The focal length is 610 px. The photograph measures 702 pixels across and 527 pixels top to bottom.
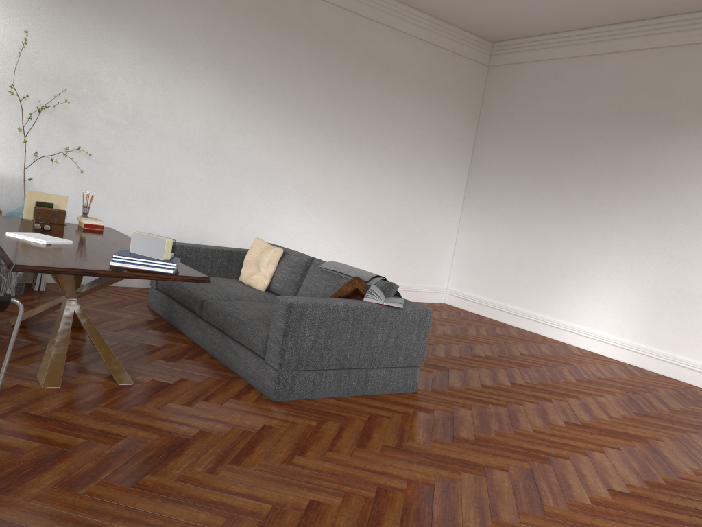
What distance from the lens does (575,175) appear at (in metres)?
7.83

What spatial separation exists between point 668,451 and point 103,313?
456cm

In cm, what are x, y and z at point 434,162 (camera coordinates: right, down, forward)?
(123, -168, 890)

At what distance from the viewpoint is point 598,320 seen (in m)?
7.45

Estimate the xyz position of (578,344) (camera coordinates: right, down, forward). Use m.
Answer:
(2.86, 0.85, 7.62)

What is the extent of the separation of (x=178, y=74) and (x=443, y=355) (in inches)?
161

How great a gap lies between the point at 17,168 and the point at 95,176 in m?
0.71

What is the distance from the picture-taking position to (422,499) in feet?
9.34

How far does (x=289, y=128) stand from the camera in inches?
293

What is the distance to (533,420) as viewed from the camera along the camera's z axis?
4340 millimetres

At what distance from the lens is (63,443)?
280 centimetres

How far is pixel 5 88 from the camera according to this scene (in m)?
5.69

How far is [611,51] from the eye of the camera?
7497mm

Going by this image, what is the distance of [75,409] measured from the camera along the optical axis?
3.21 m

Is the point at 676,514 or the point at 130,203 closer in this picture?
the point at 676,514

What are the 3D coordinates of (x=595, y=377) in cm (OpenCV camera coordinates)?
(245, 100, 609)

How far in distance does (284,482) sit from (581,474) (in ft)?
5.82

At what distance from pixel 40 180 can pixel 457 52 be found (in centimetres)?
580

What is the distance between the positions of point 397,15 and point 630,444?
20.1 ft

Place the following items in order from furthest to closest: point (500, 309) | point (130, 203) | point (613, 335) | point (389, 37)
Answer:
1. point (500, 309)
2. point (389, 37)
3. point (613, 335)
4. point (130, 203)

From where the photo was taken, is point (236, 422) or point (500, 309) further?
point (500, 309)

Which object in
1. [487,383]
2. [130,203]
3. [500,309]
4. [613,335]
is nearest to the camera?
[487,383]

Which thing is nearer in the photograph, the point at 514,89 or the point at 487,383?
the point at 487,383
